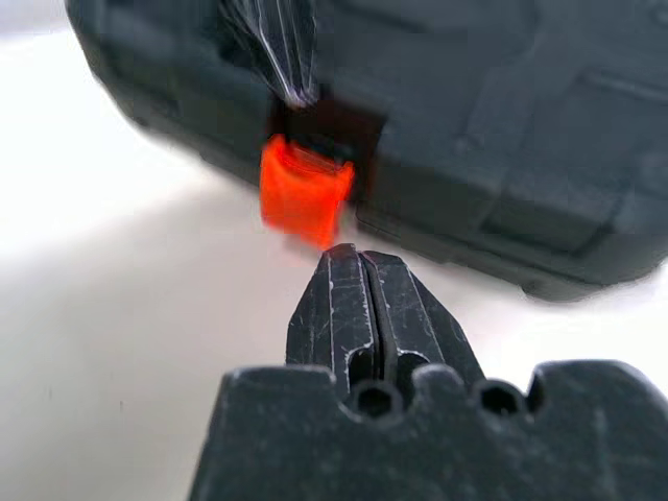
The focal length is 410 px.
How far is the spot at pixel column 56, row 290 to the latch at column 304, row 190?
A. 203 mm
B. 104 mm
B. 104 mm
How far is the spot at pixel column 404, row 146 to the spot at pixel column 329, row 97, in mm?
28 mm
How far is the spot at pixel column 586, row 339 to the spot at pixel column 113, row 92?
A. 44 mm
B. 206 mm
C. 73 mm
D. 123 mm
B. 206 mm
How far is the spot at pixel column 633, row 404 to the spot at pixel column 278, row 39?
A. 117 mm
B. 215 mm
A. 117 mm
Find the depth of the latch at column 304, row 190.
A. 31 mm
B. 15 mm
C. 128 mm
D. 63 mm
C. 128 mm
Camera distance of the spot at pixel column 404, row 146?
A. 25 mm
B. 251 mm
C. 116 mm
D. 53 mm
C. 116 mm
Checking: how far is the spot at pixel column 56, row 290 from my camera right now?
A. 630 mm
B. 77 mm
C. 155 mm
D. 312 mm
C. 155 mm
Could you estimate how far the spot at pixel column 329, row 97 is from the camera?
A. 123 mm
B. 220 mm
C. 392 mm
A. 123 mm
